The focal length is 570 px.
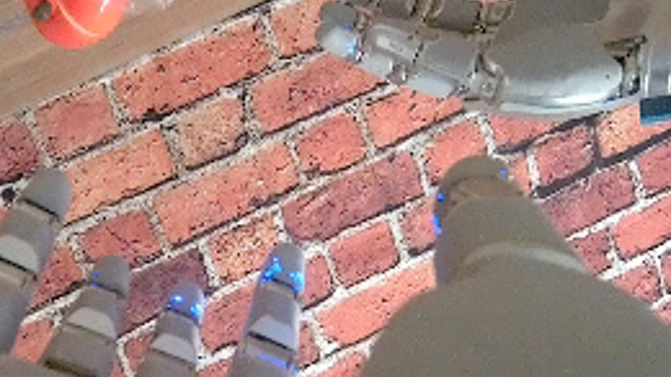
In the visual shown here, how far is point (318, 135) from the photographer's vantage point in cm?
73.2

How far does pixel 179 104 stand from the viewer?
0.670 meters

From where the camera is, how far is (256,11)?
70.2 centimetres

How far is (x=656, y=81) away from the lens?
0.333 metres

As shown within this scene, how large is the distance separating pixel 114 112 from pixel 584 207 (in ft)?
2.101

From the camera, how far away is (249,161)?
2.299 ft

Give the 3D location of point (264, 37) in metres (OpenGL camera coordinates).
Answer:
(-0.090, 0.165, -0.706)

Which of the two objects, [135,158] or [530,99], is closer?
[530,99]

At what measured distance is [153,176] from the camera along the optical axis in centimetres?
66.0

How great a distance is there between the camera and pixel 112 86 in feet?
2.106

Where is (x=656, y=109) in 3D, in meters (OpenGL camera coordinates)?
(0.160, 0.035, -0.347)

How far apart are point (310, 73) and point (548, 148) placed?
1.119 ft

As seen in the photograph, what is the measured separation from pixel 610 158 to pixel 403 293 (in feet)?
1.108

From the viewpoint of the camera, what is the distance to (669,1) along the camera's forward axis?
13.45 inches

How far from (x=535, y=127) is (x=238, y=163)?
40.1 centimetres

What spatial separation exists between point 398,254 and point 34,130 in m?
0.473

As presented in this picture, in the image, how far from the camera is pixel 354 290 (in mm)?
753

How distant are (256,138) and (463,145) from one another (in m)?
0.274

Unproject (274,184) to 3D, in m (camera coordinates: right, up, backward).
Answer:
(-0.078, 0.003, -0.713)
